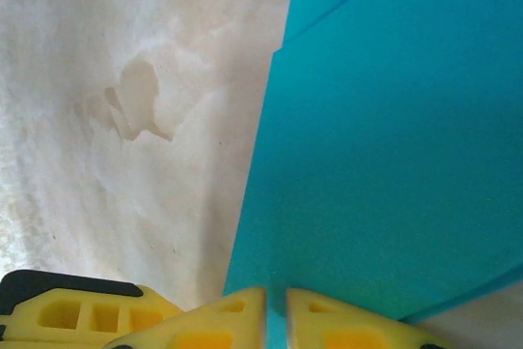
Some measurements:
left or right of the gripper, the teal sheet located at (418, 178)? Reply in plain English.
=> To grasp the teal sheet located at (418, 178), the jaws have to slide right.
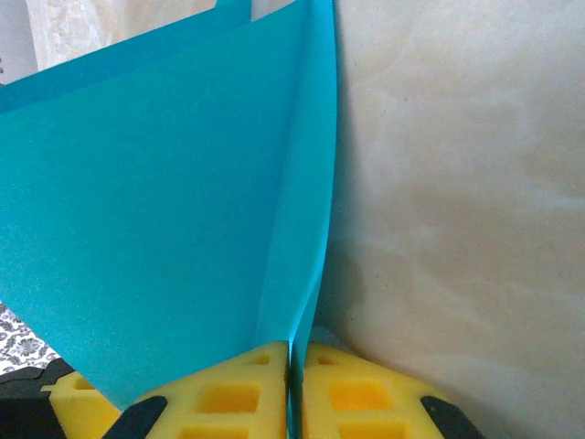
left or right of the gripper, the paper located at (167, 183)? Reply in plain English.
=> To grasp the paper located at (167, 183), the jaws have to slide left.
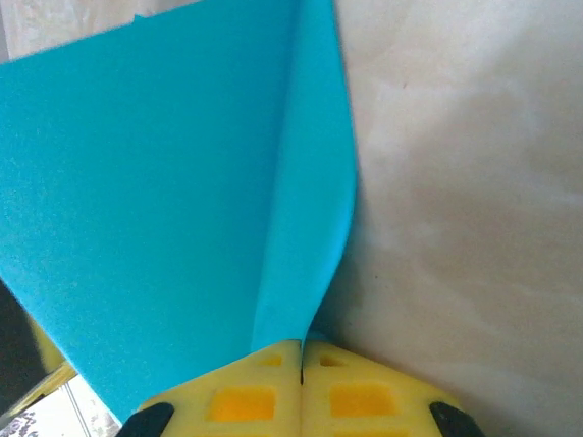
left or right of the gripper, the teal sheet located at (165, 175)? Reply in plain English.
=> To grasp the teal sheet located at (165, 175), the jaws have to slide left.
